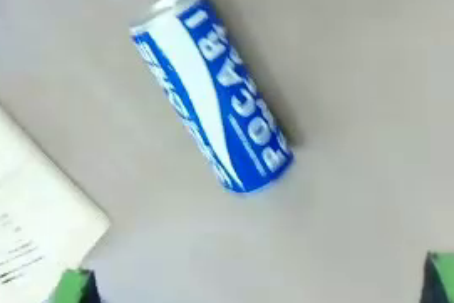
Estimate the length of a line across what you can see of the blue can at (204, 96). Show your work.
Real size: about 5.1 cm
Edge pixels: (177, 112), (249, 73)
Apparent size = sqrt((249 - 177)^2 + (112 - 73)^2) = 82 px
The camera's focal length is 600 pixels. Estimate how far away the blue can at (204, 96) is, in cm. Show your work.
Depth = focal length * real size / apparent size = 600 * 5.1 / 82 = 37.3 cm
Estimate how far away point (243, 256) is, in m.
0.574
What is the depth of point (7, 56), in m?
0.658
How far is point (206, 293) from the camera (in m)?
0.709
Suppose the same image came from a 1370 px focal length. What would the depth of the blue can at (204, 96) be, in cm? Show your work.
Depth = focal length * real size / apparent size = 1370 * 5.1 / 82 = 85.2 cm
